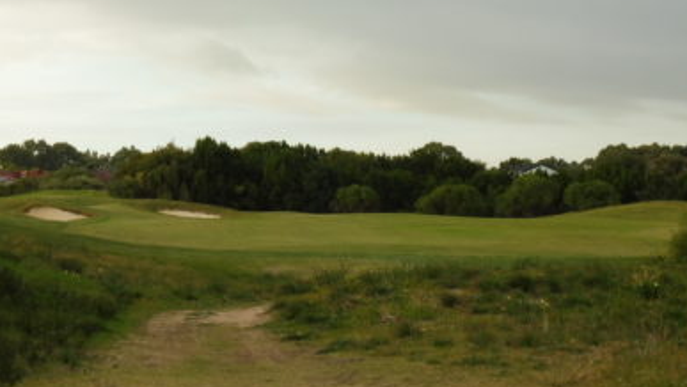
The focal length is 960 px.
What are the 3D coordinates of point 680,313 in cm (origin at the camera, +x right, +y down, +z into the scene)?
(698, 248, 2007)

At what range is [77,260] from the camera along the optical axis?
31.9 m

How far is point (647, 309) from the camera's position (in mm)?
21388

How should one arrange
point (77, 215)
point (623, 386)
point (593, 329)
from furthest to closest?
point (77, 215) > point (593, 329) > point (623, 386)

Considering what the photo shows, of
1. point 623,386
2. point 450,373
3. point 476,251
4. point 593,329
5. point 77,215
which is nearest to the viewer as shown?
point 623,386

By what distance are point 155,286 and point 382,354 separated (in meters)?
12.9

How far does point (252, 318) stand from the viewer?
25045mm

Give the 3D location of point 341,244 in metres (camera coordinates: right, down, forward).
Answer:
(-0.09, 2.37, 44.72)

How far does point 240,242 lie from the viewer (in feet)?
150

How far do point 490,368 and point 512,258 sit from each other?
18.7 metres

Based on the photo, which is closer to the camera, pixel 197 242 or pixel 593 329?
pixel 593 329

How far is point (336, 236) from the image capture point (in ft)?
157

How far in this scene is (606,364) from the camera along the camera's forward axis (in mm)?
16207

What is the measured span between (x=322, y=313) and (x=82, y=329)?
6.09 m

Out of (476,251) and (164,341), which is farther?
(476,251)

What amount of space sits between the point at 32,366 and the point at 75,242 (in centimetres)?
2337

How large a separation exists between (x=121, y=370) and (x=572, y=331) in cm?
926

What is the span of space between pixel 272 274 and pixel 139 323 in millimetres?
11236

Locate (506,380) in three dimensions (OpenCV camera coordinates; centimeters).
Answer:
(275, 316, 1624)

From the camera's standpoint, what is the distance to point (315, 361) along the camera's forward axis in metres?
18.9

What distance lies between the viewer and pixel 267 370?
17.9 metres

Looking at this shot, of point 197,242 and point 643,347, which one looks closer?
point 643,347

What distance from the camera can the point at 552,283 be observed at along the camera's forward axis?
26.4m
